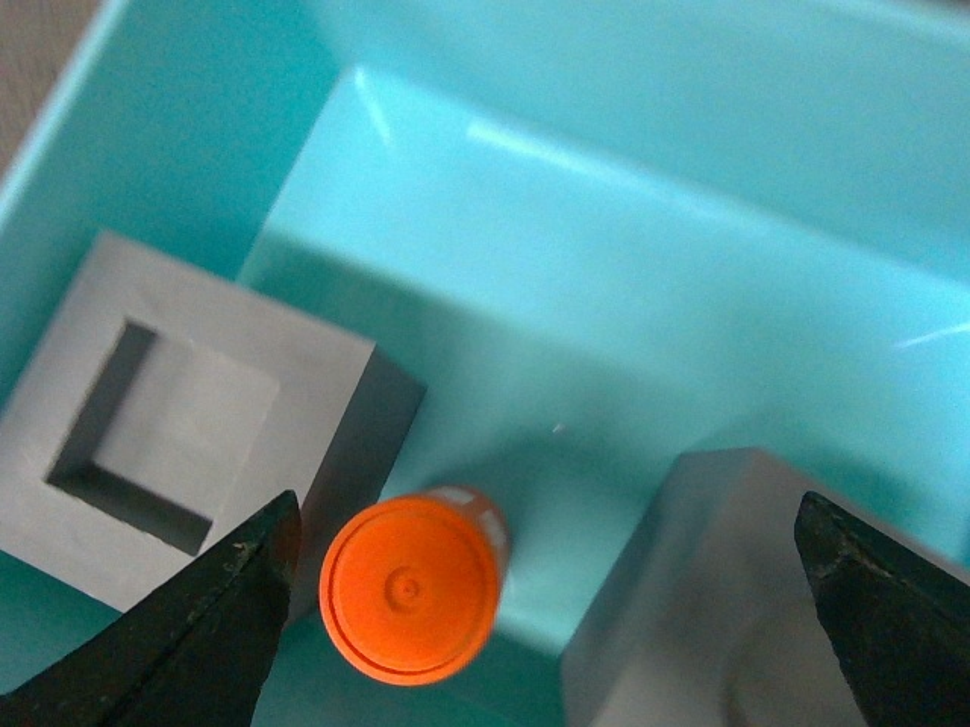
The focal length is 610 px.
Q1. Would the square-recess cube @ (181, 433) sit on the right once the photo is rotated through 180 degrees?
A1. yes

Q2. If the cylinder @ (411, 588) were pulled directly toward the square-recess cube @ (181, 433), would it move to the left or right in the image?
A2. left

